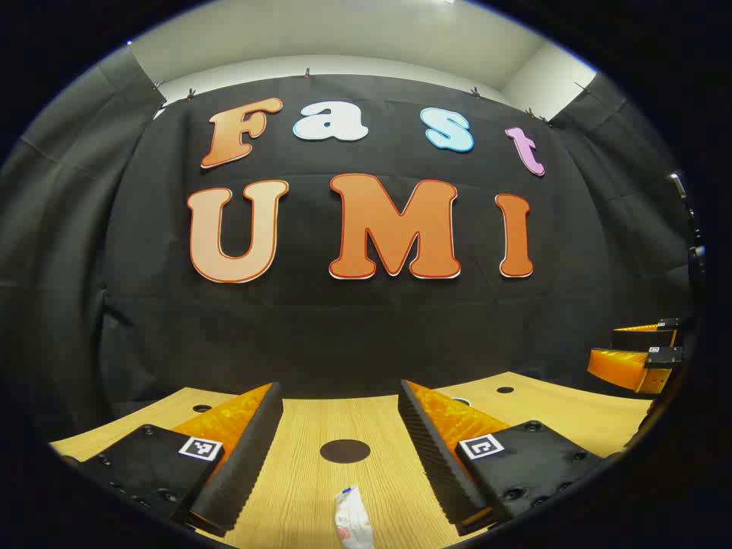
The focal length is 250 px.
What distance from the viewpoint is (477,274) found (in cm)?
62.8

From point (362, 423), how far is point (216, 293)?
50.4 centimetres

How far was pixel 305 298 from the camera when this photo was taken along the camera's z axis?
567mm

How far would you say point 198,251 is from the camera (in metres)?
0.518

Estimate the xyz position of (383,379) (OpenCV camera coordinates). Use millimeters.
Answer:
(55, 320, 597)

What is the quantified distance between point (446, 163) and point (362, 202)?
0.296 m

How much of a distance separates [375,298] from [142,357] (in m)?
0.769

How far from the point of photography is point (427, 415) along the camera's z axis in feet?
0.324

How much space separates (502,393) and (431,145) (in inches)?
31.38

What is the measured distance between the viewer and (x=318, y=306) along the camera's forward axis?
572 millimetres

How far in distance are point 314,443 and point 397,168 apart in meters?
0.748

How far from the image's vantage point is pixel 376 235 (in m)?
0.584

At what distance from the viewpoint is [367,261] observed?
22.90 inches

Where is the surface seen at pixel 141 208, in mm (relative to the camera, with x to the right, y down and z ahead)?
(-690, -243, 480)

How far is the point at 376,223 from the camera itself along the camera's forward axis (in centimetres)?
58.3

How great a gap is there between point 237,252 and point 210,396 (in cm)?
45.6

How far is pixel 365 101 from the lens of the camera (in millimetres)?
581

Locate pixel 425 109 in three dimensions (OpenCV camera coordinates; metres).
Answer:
(0.216, -0.616, 0.606)
